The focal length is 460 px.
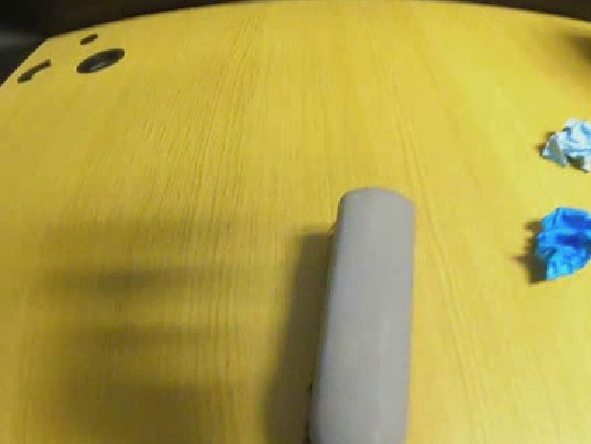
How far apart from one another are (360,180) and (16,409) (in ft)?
0.819

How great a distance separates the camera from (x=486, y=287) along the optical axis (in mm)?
214

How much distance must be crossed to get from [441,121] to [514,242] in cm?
12.0

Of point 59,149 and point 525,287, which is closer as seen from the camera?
point 525,287

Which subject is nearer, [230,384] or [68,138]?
[230,384]

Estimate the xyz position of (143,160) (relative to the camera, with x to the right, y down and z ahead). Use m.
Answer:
(-0.103, -0.049, 0.290)

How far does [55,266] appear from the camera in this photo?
24.5cm

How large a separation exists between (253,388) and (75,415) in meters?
0.097

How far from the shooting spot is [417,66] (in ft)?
1.153

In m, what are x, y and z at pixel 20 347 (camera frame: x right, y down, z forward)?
(-0.162, 0.072, 0.214)

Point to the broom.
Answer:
(360, 389)

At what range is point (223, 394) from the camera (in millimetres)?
191

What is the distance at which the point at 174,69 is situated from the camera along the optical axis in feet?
1.210

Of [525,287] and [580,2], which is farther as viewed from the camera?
[580,2]

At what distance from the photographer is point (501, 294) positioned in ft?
0.689

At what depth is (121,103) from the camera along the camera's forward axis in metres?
0.340

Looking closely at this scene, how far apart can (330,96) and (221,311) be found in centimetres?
19.9

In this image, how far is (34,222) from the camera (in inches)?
10.64
